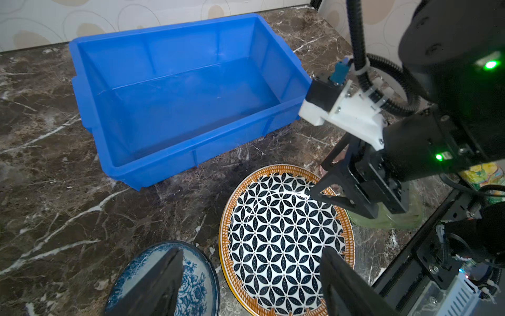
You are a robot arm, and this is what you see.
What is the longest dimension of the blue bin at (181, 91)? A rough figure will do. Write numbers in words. thirty-eight centimetres
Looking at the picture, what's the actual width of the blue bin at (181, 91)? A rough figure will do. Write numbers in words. twenty-four centimetres
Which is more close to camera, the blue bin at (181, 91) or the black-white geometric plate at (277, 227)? the black-white geometric plate
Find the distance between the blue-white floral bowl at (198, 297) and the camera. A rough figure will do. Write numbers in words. twenty centimetres
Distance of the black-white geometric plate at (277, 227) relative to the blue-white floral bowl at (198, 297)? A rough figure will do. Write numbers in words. fourteen centimetres
